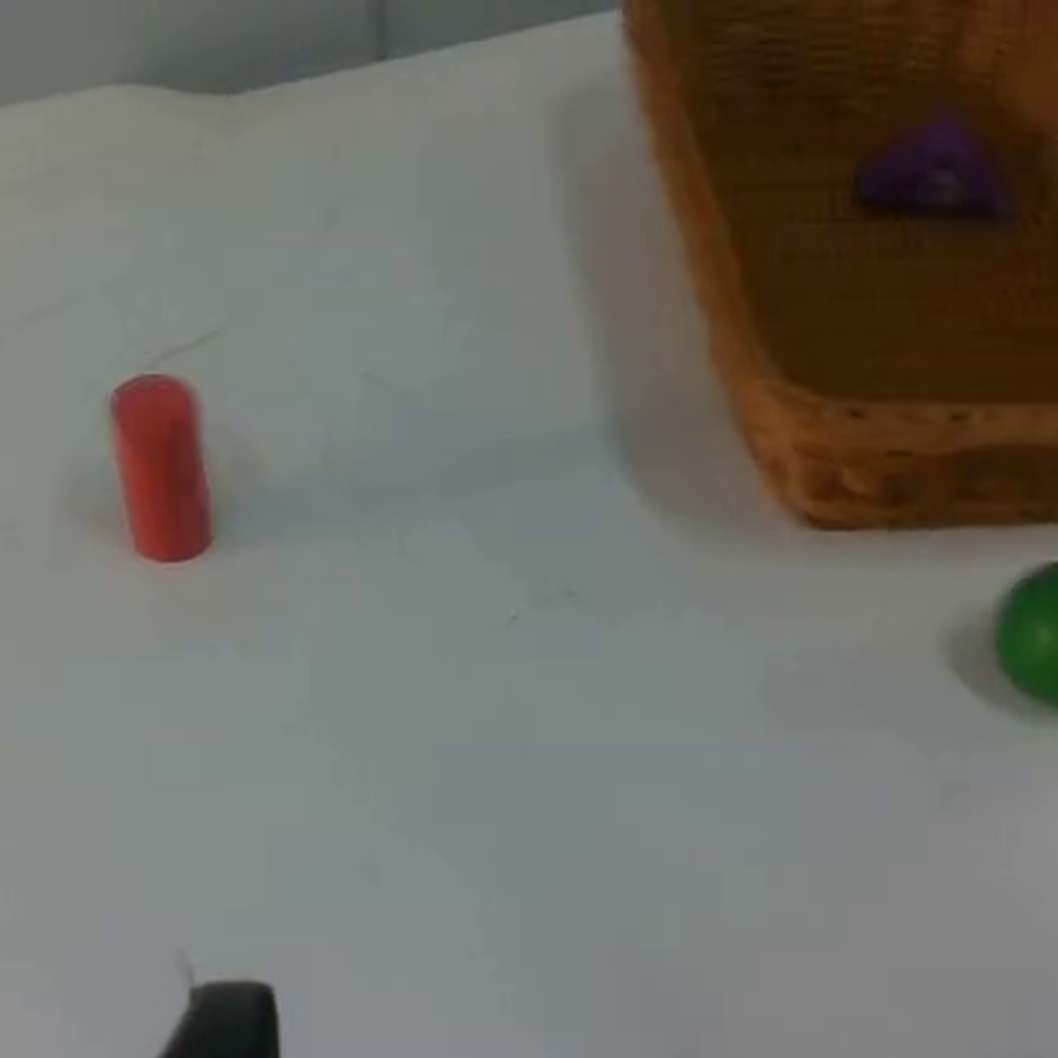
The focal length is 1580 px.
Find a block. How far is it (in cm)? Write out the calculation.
Location: (932, 171)
Edge pixels: (931, 125), (931, 215)
Apparent span = 215 − 125 = 90 px
Actual span ≈ 3.6 cm
Distance = focal length × actual span ÷ apparent span = 1580 × 3.6 ÷ 90 = 63.2 cm
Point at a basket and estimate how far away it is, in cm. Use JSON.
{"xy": [932, 468], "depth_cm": 51.1}
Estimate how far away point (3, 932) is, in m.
0.451
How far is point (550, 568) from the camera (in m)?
0.542
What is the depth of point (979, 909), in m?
0.453
